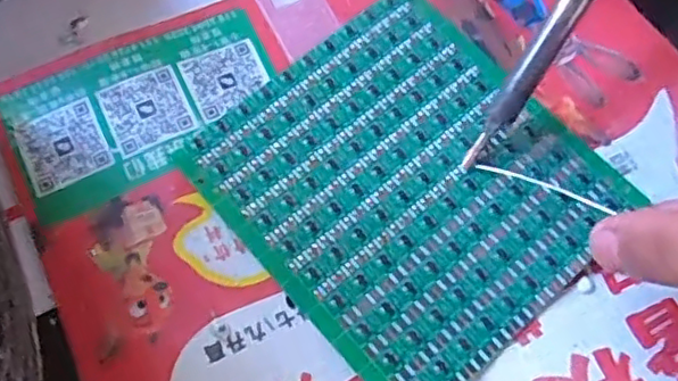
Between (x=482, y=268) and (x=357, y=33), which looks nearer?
(x=482, y=268)

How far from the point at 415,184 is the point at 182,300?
0.073m

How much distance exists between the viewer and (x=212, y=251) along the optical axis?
0.189 meters

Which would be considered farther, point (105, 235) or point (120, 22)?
point (120, 22)

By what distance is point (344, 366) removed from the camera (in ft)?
0.591

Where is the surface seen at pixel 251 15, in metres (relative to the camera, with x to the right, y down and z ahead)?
(-0.028, -0.056, 0.218)

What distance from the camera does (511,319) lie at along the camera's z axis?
18.6 cm

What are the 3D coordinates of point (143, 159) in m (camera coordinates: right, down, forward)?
(-0.057, -0.009, 0.196)

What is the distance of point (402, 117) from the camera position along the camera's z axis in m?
0.206

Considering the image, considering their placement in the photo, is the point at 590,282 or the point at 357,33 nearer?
the point at 590,282

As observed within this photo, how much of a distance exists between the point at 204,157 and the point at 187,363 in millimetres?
58

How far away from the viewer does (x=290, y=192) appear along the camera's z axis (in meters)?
0.195

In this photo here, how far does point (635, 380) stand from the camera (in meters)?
0.184

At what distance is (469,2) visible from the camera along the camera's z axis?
224 millimetres

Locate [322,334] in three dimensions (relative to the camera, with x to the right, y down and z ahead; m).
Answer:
(-0.005, 0.038, 0.181)

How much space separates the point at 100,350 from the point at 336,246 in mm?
69

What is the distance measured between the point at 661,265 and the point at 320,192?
87 mm

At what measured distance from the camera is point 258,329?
0.594 feet

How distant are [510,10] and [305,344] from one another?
0.126 m

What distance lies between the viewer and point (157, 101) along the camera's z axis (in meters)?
0.202

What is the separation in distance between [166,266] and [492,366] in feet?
0.298
